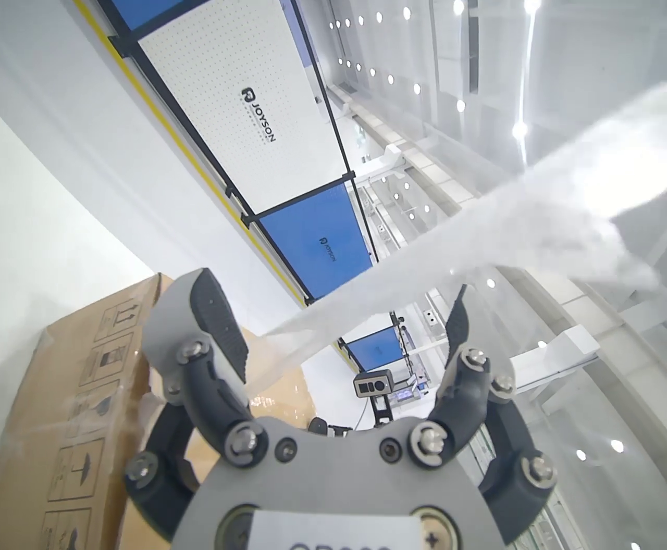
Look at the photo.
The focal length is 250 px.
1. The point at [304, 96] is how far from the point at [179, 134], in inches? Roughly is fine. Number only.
38
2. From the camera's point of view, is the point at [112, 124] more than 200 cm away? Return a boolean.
false
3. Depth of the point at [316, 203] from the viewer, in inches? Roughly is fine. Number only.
92
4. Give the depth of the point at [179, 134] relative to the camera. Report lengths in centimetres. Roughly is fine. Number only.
176
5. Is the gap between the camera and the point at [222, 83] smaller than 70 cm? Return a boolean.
false
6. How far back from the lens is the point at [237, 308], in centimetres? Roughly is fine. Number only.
170
